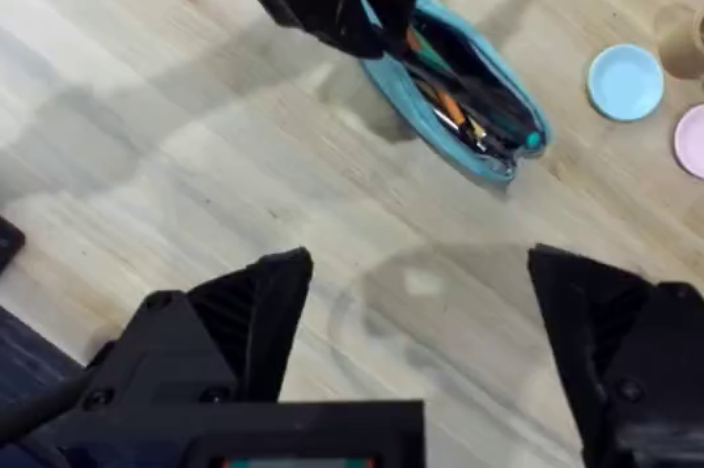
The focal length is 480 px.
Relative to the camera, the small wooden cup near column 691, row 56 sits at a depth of 470 millimetres.
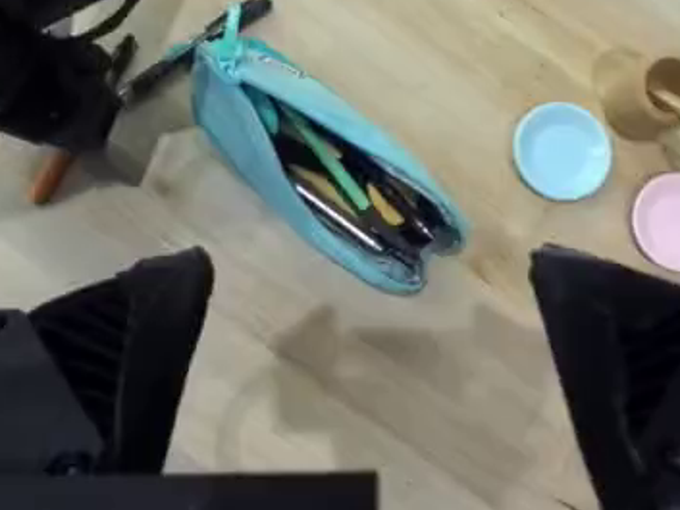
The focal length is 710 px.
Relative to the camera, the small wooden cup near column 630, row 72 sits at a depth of 543 millimetres.
